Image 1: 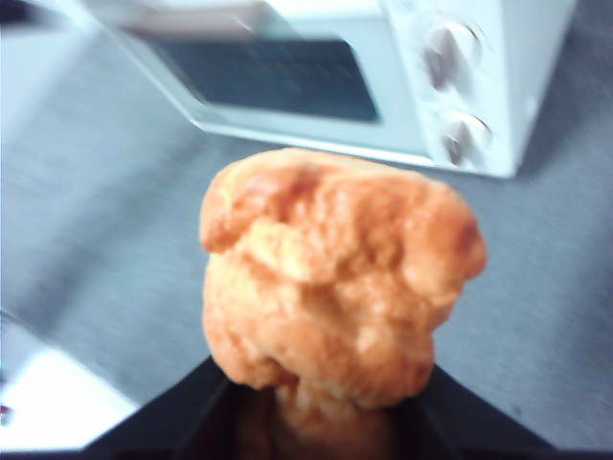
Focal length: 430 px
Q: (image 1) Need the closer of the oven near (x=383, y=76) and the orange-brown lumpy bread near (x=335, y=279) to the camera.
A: orange-brown lumpy bread
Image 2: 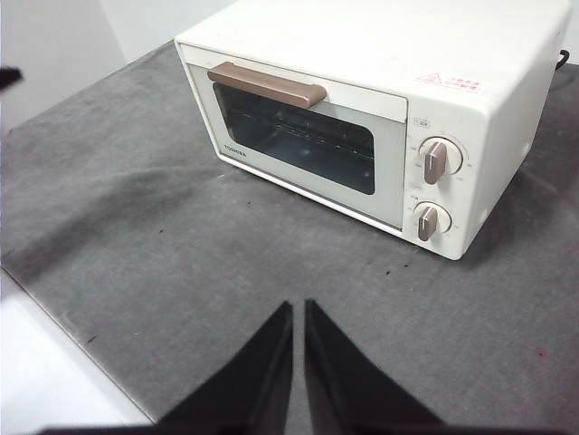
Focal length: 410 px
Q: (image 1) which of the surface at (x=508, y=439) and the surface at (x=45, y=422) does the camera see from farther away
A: surface at (x=45, y=422)
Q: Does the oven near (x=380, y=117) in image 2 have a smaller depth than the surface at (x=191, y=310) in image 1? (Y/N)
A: Y.
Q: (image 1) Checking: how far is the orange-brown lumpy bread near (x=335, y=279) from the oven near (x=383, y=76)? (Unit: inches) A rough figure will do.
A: 10
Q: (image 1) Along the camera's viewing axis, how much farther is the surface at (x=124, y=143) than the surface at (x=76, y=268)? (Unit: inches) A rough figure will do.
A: 4
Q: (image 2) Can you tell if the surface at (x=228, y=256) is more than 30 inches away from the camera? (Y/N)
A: N.
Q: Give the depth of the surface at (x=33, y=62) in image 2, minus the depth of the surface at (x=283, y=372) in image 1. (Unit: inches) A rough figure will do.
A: 49
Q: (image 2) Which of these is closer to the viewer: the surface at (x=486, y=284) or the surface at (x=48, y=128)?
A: surface at (x=486, y=284)
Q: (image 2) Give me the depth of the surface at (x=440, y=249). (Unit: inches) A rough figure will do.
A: 16
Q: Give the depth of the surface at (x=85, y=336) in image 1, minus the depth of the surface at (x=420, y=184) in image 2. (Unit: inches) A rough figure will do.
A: 4
